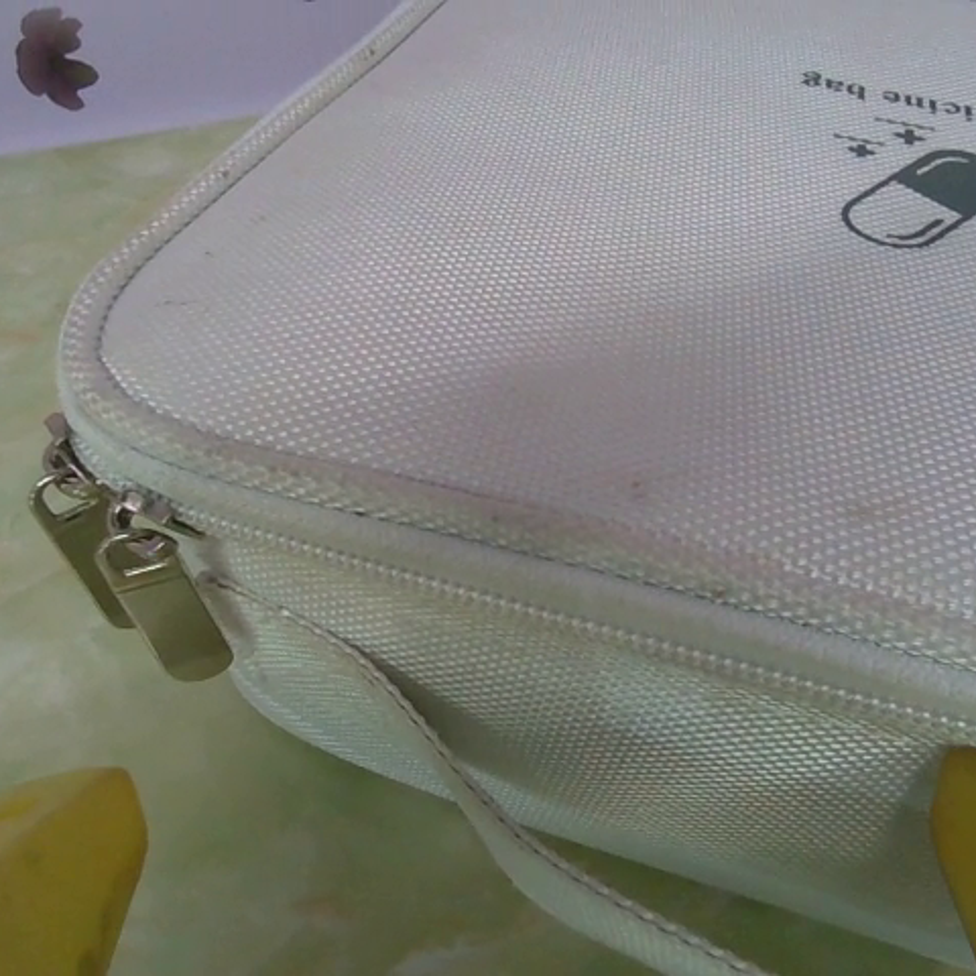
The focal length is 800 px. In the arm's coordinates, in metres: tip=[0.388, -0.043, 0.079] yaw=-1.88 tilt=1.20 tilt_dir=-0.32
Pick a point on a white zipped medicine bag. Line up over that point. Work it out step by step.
White zipped medicine bag: pixel (678, 306)
Spot straight below the gripper: (535, 898)
Gap right in the picture ~ 0.022 m
Gap up in the picture ~ 0.060 m
Picture right, in the arm's axes = (cos(yaw), sin(yaw)) = (cos(-1.88), sin(-1.88)) = (-0.304, -0.953)
Picture up, in the arm's axes = (-sin(yaw), cos(yaw)) = (0.953, -0.304)
Move = gap right * picture right + gap up * picture up = 0.022 * (-0.304, -0.953) + 0.060 * (0.953, -0.304) = (0.050, -0.039) m
New position = tip + move = (0.388, -0.043) + (0.050, -0.039) = (0.438, -0.082) m
Length of the move = sqrt(0.050**2 + (-0.039)**2) = 0.063 m
Lined up before moving (within 0.02 m)? 0.063 >= 0.02, so no
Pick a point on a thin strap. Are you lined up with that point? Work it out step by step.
Thin strap: pixel (505, 838)
Spot straight below the gripper: (535, 898)
Gap right in the picture ~ -0.005 m
Gap up in the picture ~ 0.008 m
Picture right, in the arm's axes = (cos(yaw), sin(yaw)) = (cos(-1.88), sin(-1.88)) = (-0.304, -0.953)
Picture up, in the arm's axes = (-sin(yaw), cos(yaw)) = (0.953, -0.304)
Move = gap right * picture right + gap up * picture up = -0.005 * (-0.304, -0.953) + 0.008 * (0.953, -0.304) = (0.009, 0.002) m
New position = tip + move = (0.388, -0.043) + (0.009, 0.002) = (0.397, -0.041) m
Length of the move = sqrt(0.009**2 + 0.002**2) = 0.009 m
Lined up (within 0.02 m)? 0.009 < 0.02, so yes
